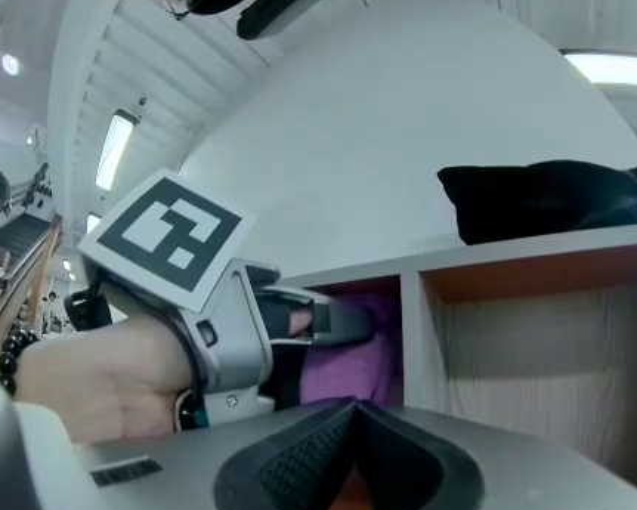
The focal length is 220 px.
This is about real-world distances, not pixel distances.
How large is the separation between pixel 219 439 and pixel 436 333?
165 mm

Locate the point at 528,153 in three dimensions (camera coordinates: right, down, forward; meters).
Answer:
(0.278, -0.155, 0.217)

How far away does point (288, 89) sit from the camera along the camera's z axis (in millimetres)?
813

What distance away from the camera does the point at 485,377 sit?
165 millimetres

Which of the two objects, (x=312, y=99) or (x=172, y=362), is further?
(x=312, y=99)

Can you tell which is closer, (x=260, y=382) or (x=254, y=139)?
(x=260, y=382)

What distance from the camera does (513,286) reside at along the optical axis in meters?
0.14

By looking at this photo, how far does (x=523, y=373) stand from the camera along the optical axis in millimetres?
143

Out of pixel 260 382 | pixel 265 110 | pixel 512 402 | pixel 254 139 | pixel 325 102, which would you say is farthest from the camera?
pixel 265 110

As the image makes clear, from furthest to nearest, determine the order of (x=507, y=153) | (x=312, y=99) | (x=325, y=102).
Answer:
(x=312, y=99) → (x=325, y=102) → (x=507, y=153)

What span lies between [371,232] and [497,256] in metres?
0.23

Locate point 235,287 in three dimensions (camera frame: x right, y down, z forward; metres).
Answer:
(-0.040, 0.015, 0.104)

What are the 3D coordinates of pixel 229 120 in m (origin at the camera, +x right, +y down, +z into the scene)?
(-0.517, -0.768, 1.191)

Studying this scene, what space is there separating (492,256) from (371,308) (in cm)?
10.5

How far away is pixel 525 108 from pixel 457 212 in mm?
279

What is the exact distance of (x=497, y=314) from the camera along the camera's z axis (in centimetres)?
18.1

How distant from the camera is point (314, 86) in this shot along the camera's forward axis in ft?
2.25

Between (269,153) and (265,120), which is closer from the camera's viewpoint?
(269,153)

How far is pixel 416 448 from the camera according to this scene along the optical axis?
5.1cm

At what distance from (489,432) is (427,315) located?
0.09 metres

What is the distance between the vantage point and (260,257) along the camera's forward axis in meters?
0.49

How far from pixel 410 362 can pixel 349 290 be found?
0.08 m

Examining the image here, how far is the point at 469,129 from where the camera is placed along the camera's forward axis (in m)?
0.29
